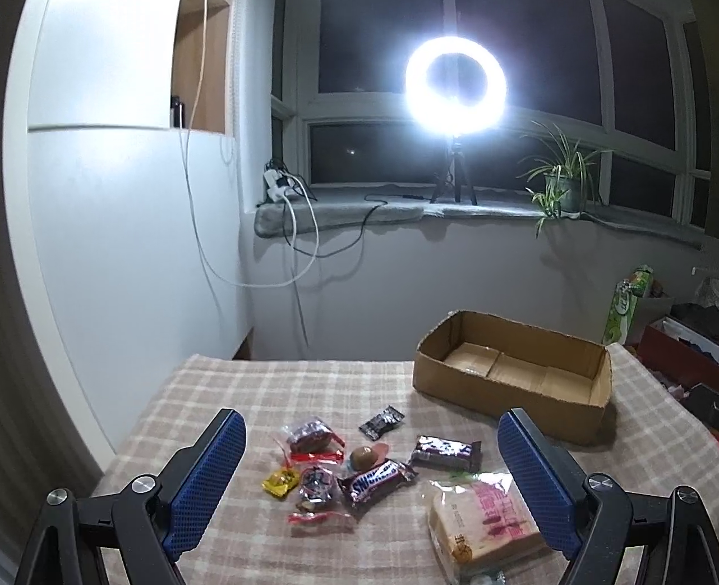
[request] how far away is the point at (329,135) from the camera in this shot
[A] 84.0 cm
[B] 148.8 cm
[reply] B
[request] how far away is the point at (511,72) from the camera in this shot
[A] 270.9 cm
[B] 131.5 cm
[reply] B
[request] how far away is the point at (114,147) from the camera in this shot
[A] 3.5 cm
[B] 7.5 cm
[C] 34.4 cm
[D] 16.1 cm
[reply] C
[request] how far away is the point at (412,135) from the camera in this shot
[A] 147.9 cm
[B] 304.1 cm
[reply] A
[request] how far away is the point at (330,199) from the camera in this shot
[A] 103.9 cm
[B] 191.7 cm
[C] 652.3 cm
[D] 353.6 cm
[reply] A
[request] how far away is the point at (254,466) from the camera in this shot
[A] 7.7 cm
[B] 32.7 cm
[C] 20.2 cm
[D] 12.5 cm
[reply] B
